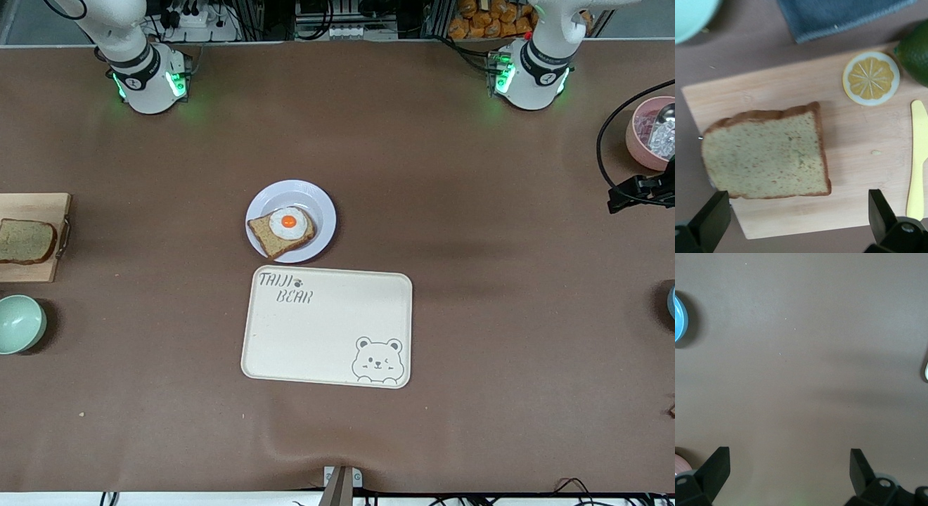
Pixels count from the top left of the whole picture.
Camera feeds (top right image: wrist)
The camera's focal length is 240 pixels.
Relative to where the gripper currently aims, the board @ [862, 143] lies 68 mm to the right and 3 mm up.
